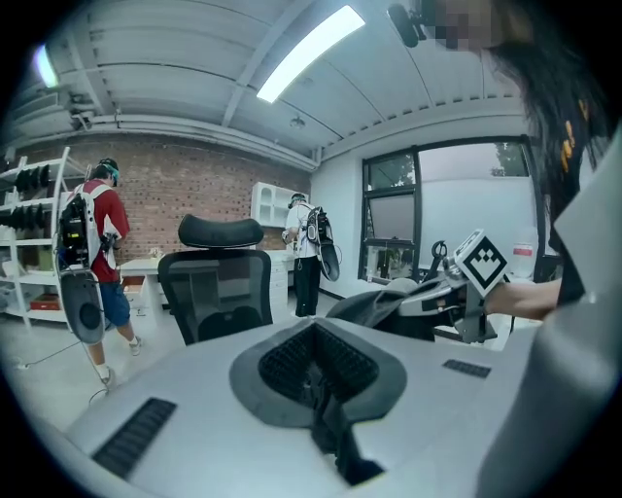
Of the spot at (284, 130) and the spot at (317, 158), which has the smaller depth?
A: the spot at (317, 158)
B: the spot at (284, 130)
B
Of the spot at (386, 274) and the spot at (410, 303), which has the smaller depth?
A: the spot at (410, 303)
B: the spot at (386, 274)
A
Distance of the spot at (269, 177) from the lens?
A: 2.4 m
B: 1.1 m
A
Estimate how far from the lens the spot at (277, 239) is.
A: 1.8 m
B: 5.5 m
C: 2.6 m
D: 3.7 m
C
